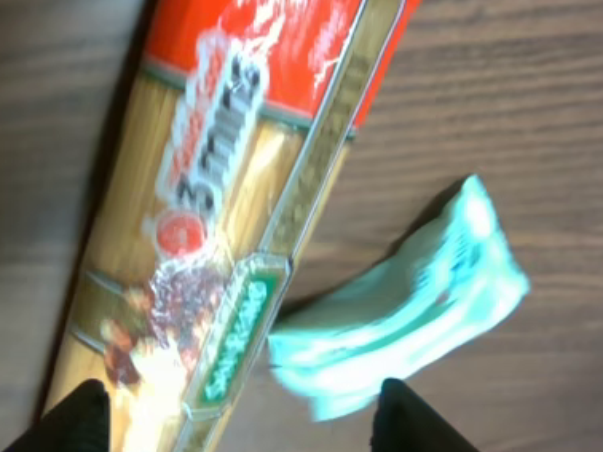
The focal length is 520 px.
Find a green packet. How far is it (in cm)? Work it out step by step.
Location: (449, 286)
Edges: (294, 392), (504, 235)
Span in pixels = √((504 − 294)² + (392 − 235)²) = 262 px
Physical span ≈ 12.5 cm
Distance from the camera = focal length × physical span / span in pixels = 520 × 12.5 / 262 = 24.8 cm
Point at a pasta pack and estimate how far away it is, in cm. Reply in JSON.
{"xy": [286, 8], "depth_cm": 14.8}
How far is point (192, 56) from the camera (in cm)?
15.5
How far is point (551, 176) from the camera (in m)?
0.26
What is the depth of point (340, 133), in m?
0.18
